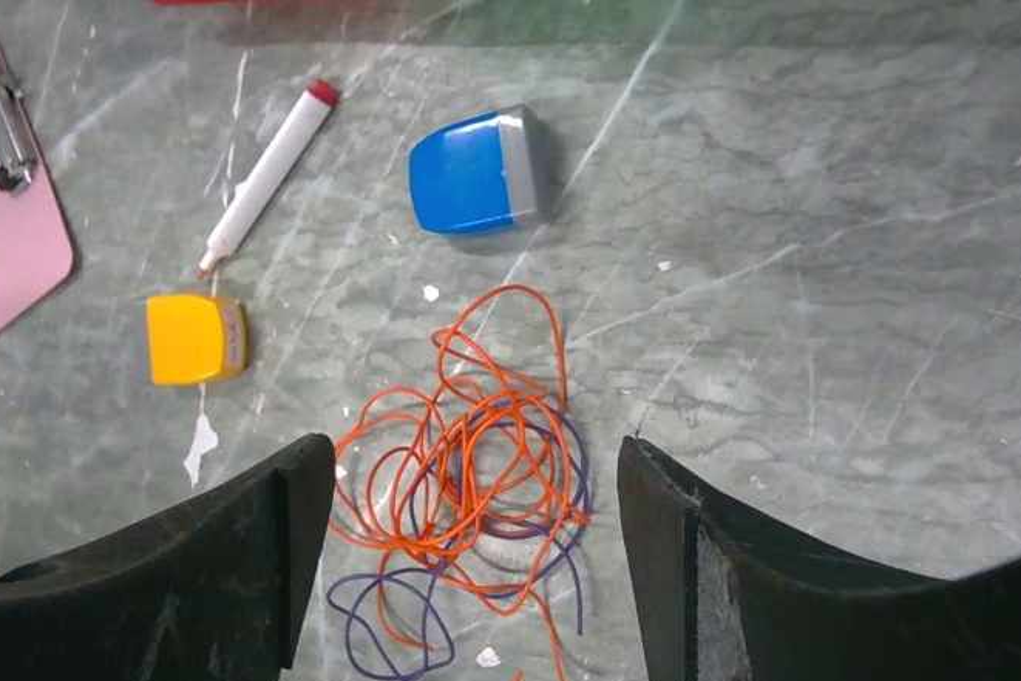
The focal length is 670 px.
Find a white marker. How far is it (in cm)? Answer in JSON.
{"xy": [317, 101], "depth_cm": 29.1}
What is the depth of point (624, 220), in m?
0.258
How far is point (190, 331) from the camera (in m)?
0.310
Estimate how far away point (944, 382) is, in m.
0.224
